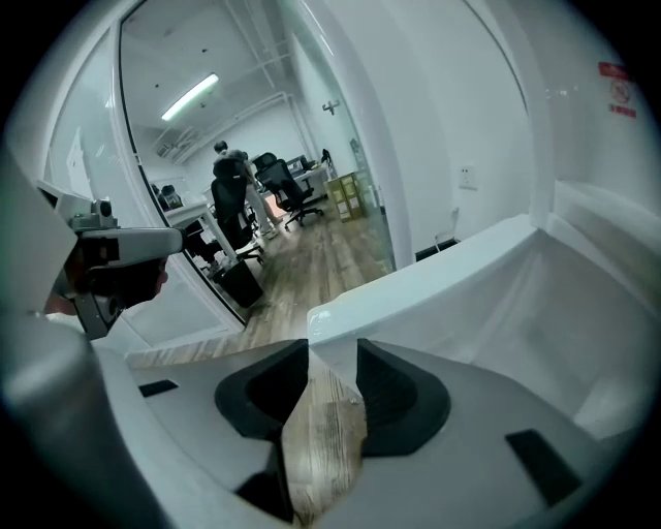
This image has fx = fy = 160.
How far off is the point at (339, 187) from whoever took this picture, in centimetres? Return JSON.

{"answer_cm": 150.8}

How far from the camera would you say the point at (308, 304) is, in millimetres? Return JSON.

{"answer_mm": 776}

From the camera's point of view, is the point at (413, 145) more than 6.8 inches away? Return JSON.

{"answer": true}

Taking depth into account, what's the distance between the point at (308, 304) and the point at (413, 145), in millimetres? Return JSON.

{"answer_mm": 809}

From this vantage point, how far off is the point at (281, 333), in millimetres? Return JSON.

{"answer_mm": 669}

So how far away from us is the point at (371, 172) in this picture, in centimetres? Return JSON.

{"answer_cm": 51.5}

